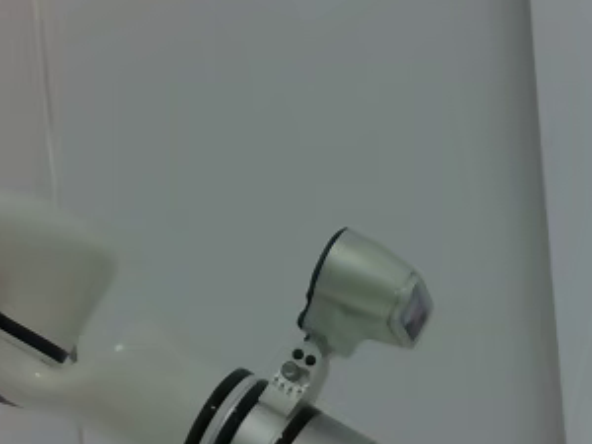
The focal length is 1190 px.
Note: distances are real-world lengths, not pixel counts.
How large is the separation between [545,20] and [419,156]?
0.133 m

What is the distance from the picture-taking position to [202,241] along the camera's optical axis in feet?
2.638

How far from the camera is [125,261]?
781 mm

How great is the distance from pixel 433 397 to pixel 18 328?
1.522 ft

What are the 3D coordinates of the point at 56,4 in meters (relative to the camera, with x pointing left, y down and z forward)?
(0.148, -0.134, 0.759)

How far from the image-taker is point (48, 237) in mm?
485

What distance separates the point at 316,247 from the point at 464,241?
0.123m

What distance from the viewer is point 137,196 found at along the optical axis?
783 millimetres

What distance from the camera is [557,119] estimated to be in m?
0.869

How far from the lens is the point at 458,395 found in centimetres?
89.8

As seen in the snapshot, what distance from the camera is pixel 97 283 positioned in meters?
0.502

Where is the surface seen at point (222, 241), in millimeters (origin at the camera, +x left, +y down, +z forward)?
(50, 13, 810)

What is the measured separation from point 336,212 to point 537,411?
0.786 ft

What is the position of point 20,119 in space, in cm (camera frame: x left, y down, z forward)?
(17.0, -6.3, 75.1)

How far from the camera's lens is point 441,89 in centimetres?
87.7

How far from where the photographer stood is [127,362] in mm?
486

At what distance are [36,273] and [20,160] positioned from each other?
28.0 cm

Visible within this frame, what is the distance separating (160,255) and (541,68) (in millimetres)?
314
